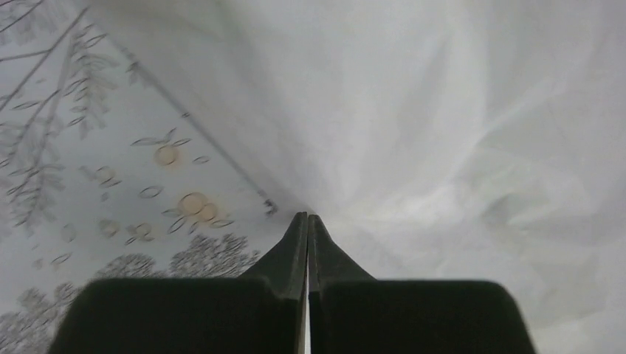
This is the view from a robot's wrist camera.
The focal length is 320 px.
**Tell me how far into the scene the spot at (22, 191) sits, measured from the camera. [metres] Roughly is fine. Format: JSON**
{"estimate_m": 0.13}

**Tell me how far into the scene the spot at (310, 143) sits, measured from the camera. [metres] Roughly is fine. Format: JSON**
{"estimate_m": 0.15}

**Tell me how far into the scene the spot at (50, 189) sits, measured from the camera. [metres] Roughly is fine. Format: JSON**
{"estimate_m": 0.13}

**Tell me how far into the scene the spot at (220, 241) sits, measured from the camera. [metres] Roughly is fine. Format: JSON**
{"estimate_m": 0.15}

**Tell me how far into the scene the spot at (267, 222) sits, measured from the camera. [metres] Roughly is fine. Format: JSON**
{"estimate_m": 0.15}

